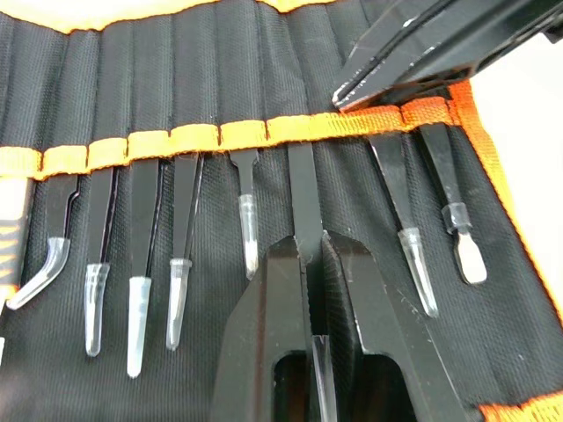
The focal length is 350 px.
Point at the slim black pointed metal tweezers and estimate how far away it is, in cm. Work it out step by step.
Pixel: (385, 145)
Endpoints: (384, 134), (436, 316)
Apparent size = √((436 - 384)² + (316 - 134)²) = 189 px
Physical size ≈ 6.0 cm
Depth = focal length × physical size / apparent size = 350 × 6.0 / 189 = 11.1 cm
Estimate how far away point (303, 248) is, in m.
0.102
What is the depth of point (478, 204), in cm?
11.0
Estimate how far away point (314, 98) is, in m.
0.122
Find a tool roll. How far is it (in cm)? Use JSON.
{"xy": [214, 79], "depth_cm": 12.4}
